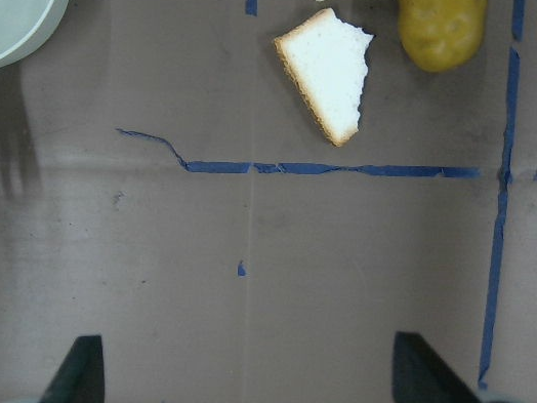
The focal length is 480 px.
If the photo were rotated 360 degrees, which side would the yellow-brown potato end up on, right or left?
Right.

Suppose the robot wants the yellow-brown potato to leave its view as fast as possible. Should it rotate the camera right or left?
Left.

